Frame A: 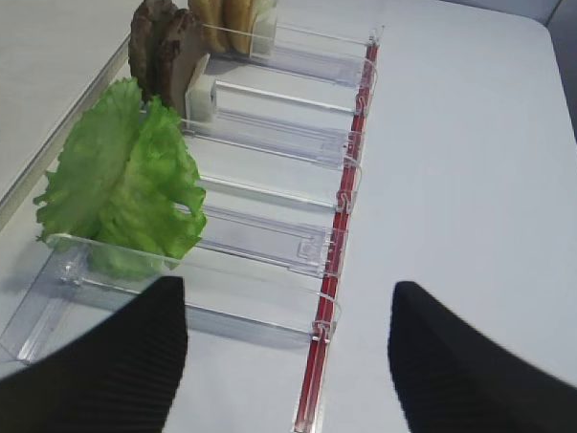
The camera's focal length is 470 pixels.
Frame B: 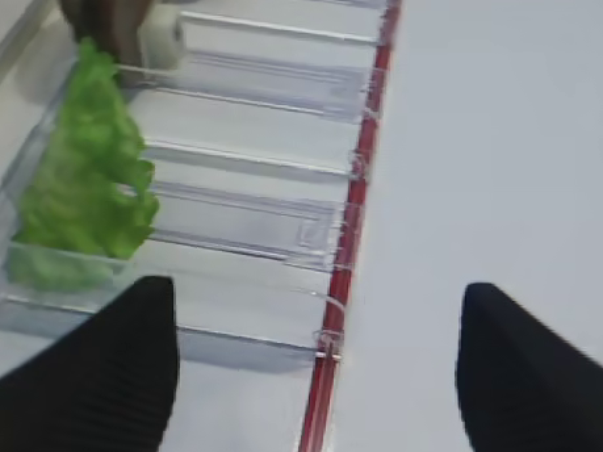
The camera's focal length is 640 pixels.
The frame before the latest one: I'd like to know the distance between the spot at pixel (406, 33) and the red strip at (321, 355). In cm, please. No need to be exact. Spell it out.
Thirty-eight centimetres.
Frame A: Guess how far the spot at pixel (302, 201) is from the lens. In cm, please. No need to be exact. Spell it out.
Thirty-seven centimetres.
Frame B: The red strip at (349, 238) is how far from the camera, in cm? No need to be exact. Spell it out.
Thirty-four centimetres.
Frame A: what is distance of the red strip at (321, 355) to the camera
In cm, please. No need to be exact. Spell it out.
Twenty-nine centimetres.
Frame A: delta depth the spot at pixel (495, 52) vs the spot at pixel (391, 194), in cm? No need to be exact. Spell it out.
Fourteen centimetres.
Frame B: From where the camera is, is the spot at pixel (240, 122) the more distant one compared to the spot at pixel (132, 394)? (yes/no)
Yes.
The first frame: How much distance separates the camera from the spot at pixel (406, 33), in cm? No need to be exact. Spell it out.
Fifty-two centimetres.
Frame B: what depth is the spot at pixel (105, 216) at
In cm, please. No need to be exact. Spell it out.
Twenty-nine centimetres.
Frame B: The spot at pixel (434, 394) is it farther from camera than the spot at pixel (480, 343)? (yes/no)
Yes.
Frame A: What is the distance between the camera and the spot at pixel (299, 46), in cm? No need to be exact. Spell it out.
Forty-nine centimetres.
